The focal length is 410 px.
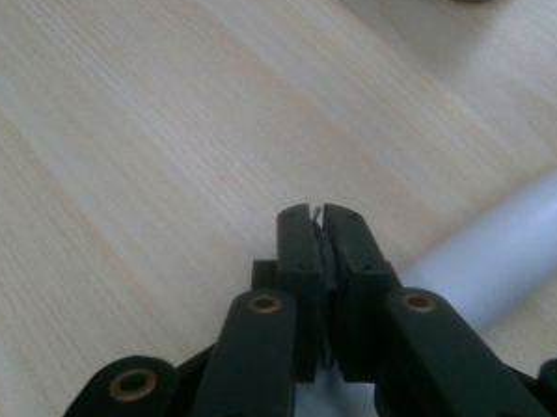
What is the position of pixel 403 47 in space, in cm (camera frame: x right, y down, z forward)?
(4.9, -6.3, 15.7)

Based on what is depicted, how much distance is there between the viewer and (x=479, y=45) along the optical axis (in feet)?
0.528

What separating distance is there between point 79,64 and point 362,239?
0.120m

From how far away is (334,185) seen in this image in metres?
0.134

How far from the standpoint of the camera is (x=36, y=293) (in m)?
0.114

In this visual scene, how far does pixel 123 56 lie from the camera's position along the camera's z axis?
14.5 cm

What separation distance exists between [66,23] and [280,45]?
79mm

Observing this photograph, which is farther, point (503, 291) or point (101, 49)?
point (101, 49)

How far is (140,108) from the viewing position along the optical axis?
138 millimetres

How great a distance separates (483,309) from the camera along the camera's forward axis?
95 millimetres

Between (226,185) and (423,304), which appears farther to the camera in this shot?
(226,185)

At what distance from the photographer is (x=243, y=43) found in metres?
0.152

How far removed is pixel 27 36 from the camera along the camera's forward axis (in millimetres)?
145

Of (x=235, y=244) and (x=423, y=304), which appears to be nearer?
(x=423, y=304)

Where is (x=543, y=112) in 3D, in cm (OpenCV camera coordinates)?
(10.0, -3.6, 15.2)

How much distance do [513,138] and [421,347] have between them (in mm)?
118

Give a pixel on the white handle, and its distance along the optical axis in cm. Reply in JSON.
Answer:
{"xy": [539, 235], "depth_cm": 12.5}

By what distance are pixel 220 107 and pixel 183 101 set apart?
13 millimetres
